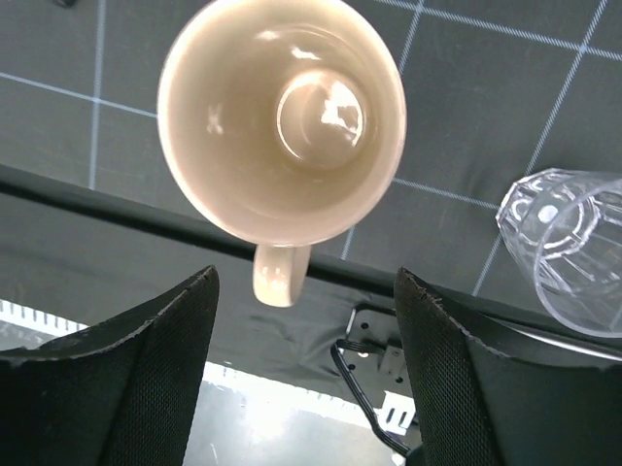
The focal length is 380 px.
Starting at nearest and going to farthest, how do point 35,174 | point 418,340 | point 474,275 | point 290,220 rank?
point 418,340, point 290,220, point 474,275, point 35,174

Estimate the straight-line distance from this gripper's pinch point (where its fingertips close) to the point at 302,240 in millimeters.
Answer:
15

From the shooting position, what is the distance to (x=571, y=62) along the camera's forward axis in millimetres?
236

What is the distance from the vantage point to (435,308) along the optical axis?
0.10 m

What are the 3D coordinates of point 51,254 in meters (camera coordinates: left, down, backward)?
(0.229, 0.019, -0.329)

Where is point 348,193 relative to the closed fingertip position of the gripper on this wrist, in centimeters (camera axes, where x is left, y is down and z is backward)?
(-1.8, -3.4, -0.8)

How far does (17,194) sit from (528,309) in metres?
0.43

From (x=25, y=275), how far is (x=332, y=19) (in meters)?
0.36

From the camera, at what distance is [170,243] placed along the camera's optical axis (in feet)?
1.02

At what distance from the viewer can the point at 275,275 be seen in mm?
170

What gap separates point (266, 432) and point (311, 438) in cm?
4.2

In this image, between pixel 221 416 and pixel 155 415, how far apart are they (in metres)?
0.30

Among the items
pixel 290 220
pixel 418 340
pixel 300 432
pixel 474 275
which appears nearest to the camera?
pixel 418 340

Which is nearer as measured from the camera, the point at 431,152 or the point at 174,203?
the point at 431,152

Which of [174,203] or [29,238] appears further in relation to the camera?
[29,238]

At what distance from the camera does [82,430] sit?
0.210 ft

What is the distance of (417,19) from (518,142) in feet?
0.34

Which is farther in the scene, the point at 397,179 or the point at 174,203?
the point at 174,203

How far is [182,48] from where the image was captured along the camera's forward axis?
13.4 centimetres

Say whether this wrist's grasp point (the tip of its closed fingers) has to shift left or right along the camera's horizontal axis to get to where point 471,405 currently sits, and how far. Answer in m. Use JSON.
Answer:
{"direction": "right", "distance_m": 0.036}

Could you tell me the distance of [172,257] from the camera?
12.35 inches

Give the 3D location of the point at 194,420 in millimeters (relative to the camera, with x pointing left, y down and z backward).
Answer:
(113, 181, -363)

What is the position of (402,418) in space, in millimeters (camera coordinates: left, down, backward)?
(-79, 163, -330)

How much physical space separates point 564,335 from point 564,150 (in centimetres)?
14.2

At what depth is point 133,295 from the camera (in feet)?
1.08

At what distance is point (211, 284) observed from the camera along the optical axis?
0.462 feet

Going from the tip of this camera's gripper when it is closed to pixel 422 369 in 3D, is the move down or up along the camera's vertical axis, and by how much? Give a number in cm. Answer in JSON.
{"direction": "down", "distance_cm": 2.3}
